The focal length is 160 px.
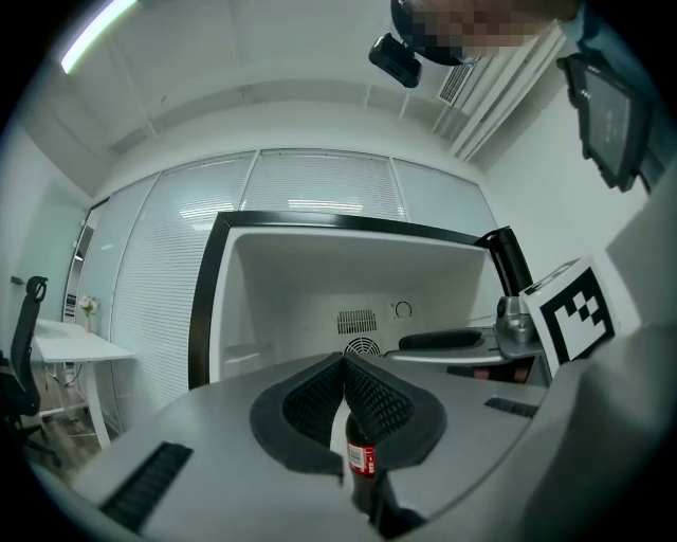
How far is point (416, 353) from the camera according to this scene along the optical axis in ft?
0.416

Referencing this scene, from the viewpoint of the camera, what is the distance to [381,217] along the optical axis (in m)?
0.985

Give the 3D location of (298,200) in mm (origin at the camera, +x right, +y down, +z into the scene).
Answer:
(-265, -453, 943)

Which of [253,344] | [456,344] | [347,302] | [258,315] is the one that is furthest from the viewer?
[347,302]

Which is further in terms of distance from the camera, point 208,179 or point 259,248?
point 208,179

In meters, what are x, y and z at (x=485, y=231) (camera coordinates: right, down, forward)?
(1.273, -0.362, 1.108)

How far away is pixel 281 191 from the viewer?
3.118 ft

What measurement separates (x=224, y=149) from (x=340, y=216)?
5.450 ft

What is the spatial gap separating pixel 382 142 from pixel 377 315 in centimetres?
160.8

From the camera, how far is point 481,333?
13.0 cm

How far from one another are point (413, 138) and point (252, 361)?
2.143 metres

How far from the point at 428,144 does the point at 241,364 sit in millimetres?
2215

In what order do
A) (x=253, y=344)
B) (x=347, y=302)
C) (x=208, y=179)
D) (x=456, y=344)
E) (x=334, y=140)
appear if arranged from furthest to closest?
(x=334, y=140)
(x=208, y=179)
(x=347, y=302)
(x=253, y=344)
(x=456, y=344)

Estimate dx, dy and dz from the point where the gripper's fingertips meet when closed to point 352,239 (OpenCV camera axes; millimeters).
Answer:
(5, -88, 58)

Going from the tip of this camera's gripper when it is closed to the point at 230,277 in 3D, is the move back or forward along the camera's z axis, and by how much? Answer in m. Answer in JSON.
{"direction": "forward", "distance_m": 0.021}

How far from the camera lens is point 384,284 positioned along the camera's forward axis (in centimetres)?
31.5

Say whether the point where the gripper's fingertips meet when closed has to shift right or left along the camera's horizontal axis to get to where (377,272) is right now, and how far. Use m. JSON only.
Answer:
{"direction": "right", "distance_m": 0.051}

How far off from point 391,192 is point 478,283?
1.037 meters

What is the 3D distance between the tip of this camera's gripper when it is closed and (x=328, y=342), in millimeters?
225

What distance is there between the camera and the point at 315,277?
0.820 feet

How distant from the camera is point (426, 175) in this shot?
1.184 m

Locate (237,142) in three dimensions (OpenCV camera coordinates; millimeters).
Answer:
(-927, -1168, 1049)

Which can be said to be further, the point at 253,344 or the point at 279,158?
the point at 279,158

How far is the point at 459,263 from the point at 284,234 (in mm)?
278

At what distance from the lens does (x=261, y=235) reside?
0.481 ft

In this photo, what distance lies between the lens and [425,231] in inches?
7.61

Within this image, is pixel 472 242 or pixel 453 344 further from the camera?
pixel 472 242
